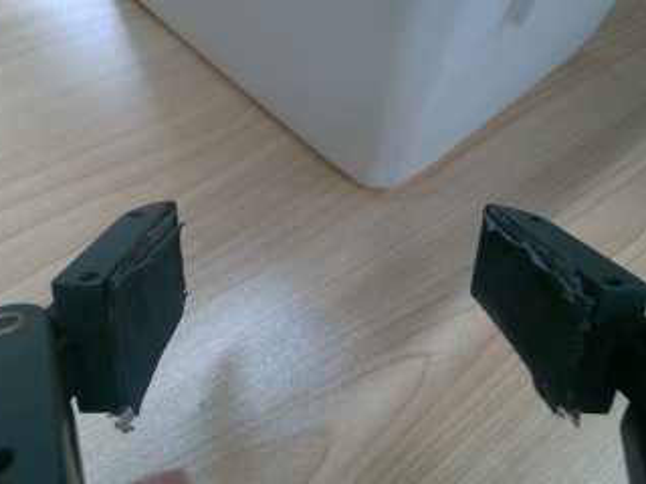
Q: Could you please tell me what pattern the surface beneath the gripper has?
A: Light wood grain
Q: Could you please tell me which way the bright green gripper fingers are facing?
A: The gripper fingers are black rather than bright green, and they face each other.
Q: Work out how far pixel (265, 232) is from the camera's viewpoint.
A: roughly 16.0 centimetres
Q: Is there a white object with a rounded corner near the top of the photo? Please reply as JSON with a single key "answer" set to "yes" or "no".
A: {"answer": "yes"}
